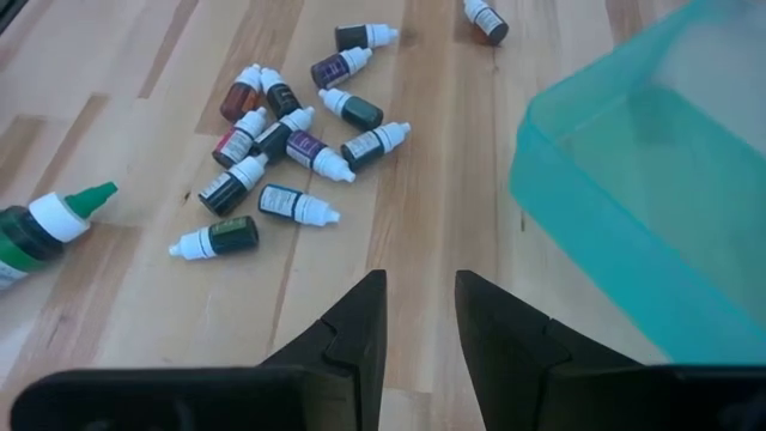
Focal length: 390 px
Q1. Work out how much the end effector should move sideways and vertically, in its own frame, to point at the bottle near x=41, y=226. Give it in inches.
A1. Go 7.7 inches left and 0.9 inches down.

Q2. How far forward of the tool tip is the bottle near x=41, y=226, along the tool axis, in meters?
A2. Around 0.097 meters forward.

